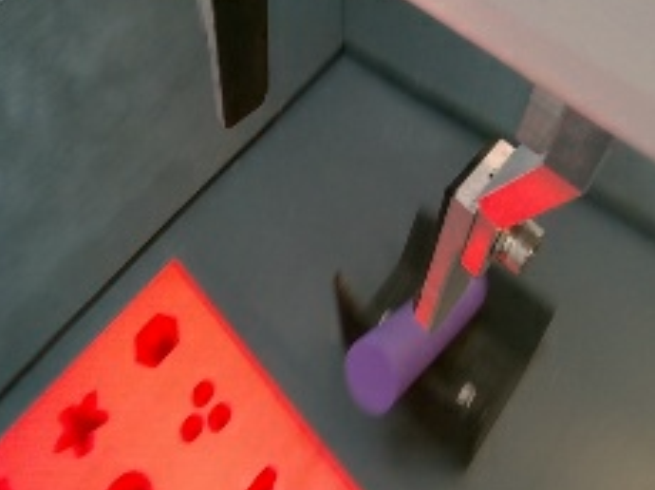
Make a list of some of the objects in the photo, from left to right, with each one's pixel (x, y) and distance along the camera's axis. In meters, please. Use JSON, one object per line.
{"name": "purple cylinder", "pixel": [385, 363], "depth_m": 0.239}
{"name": "black curved holder", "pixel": [468, 386], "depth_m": 0.335}

